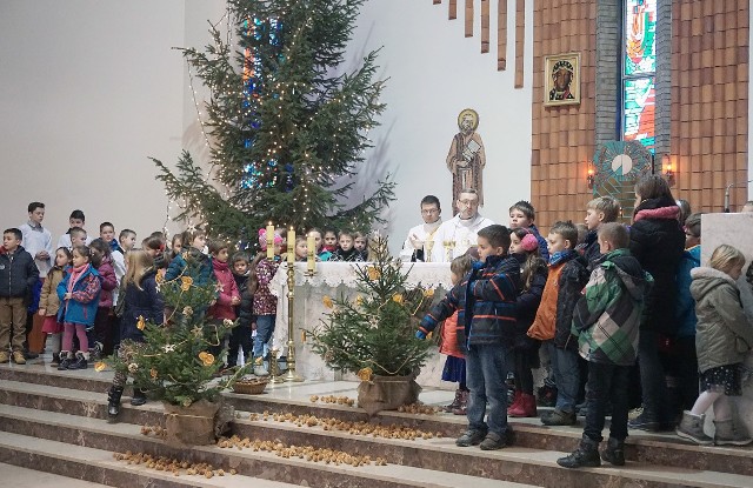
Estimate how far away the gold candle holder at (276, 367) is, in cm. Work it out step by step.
Edge pixels: (276, 349), (276, 384)
Actual size ≈ 30.8 cm
Apparent size = 384 − 349 = 35 px
Focal length ≈ 940 px
Distance from the camera = focal length × actual size / apparent size = 940 × 30.8 / 35 = 827.2 cm
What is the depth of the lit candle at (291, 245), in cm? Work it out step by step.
Edge pixels: (291, 226), (291, 263)
Actual size ≈ 32.4 cm
Apparent size = 263 − 226 = 37 px
Distance from the camera = focal length × actual size / apparent size = 940 × 32.4 / 37 = 823.1 cm
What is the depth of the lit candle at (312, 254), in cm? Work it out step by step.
Edge pixels: (311, 233), (311, 275)
Actual size ≈ 36.6 cm
Apparent size = 275 − 233 = 42 px
Distance from the camera = focal length × actual size / apparent size = 940 × 36.6 / 42 = 819.1 cm
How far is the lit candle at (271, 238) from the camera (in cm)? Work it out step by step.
Edge pixels: (270, 221), (271, 259)
Actual size ≈ 33.8 cm
Apparent size = √((271 − 270)² + (259 − 221)²) = 38 px
Distance from the camera = focal length × actual size / apparent size = 940 × 33.8 / 38 = 836.1 cm
